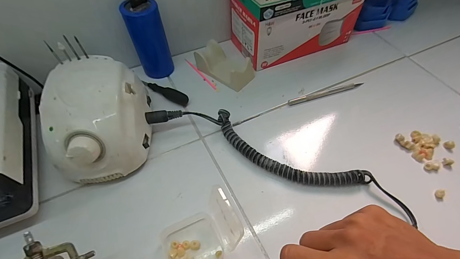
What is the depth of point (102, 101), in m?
0.247
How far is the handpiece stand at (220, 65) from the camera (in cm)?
39.4
